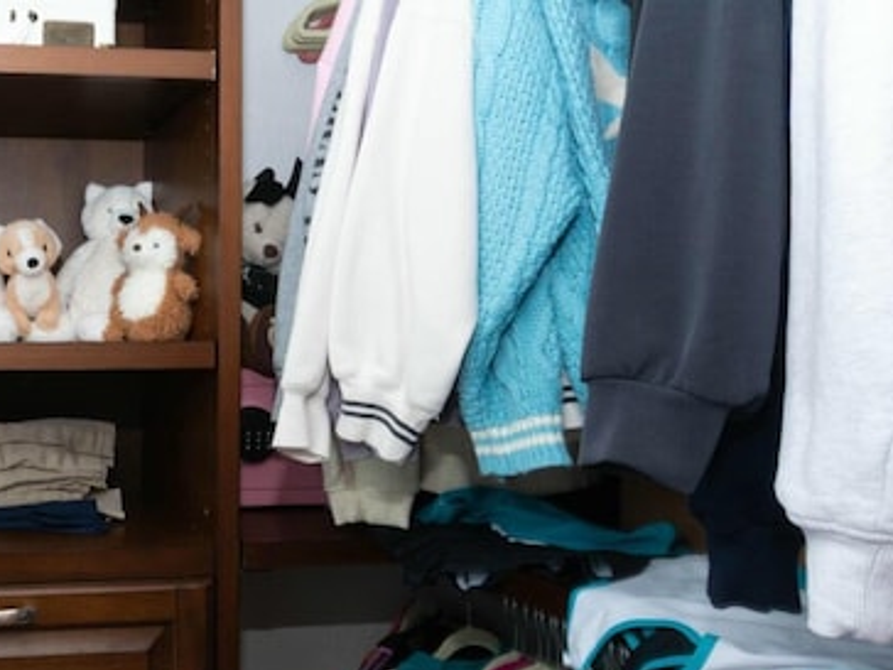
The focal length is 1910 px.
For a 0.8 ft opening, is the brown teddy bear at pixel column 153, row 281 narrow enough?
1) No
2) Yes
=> 2)
